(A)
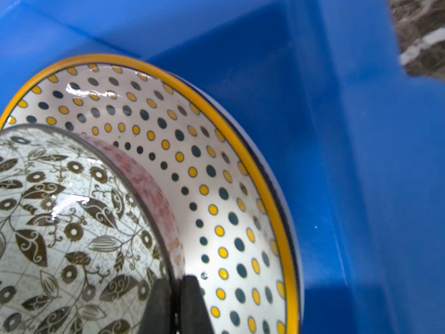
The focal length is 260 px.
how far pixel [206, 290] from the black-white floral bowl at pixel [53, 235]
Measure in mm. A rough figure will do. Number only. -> 93
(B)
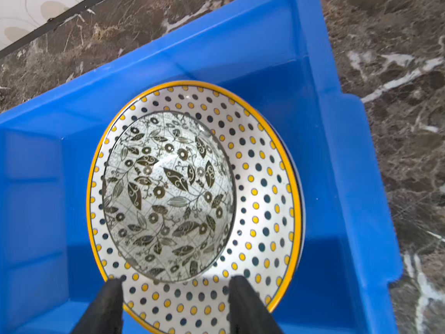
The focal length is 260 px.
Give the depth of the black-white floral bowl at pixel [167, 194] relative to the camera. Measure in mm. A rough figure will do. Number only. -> 235
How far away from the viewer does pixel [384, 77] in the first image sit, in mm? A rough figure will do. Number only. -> 59
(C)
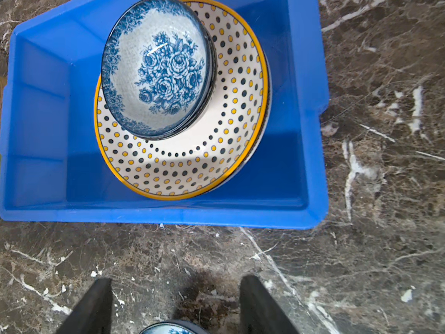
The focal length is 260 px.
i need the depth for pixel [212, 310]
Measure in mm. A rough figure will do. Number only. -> 308
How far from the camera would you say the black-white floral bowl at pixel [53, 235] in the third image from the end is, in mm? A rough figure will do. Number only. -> 141
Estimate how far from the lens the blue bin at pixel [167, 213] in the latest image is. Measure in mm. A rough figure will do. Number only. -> 219
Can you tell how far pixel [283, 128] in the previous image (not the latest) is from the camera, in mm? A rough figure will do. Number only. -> 251
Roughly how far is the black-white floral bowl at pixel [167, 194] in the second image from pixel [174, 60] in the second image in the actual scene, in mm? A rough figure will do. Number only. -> 110
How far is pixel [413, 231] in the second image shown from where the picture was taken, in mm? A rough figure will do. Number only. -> 225
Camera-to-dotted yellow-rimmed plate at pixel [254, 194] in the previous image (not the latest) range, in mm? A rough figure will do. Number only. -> 225
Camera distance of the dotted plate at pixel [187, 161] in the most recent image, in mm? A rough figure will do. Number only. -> 282
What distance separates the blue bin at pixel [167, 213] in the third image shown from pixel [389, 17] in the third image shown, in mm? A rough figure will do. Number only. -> 275
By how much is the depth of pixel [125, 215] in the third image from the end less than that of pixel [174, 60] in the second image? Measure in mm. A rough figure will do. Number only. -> 63
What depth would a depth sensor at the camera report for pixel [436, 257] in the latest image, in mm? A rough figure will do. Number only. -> 258
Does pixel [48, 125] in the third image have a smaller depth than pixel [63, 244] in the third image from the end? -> nope
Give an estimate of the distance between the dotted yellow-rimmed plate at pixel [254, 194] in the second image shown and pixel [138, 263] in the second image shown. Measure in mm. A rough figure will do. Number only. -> 107
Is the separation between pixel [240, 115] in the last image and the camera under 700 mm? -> yep
